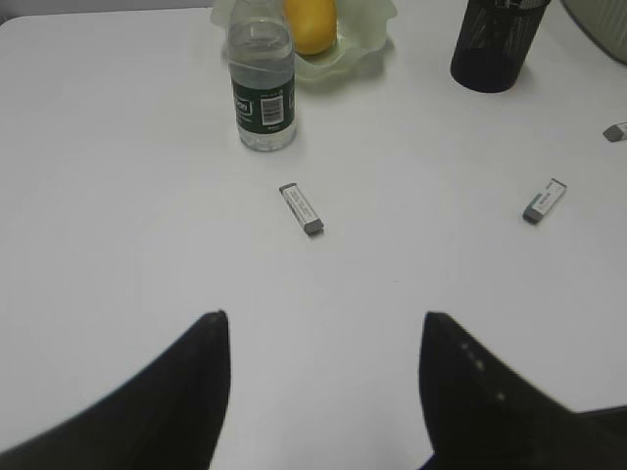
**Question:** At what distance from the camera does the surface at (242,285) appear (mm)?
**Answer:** The surface at (242,285) lies at roughly 389 mm from the camera.

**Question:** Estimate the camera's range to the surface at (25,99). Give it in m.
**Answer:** The distance from the camera to the surface at (25,99) is 0.528 m.

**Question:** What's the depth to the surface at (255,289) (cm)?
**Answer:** Relative to the camera, the surface at (255,289) sits at a depth of 38.7 cm.

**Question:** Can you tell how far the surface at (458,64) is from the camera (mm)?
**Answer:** From the viewpoint of this photo, the surface at (458,64) is 551 mm away.

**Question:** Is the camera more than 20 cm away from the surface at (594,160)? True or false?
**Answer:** true

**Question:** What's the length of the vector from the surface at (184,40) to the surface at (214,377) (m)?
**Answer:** The distance of the surface at (184,40) from the surface at (214,377) is about 0.580 m.

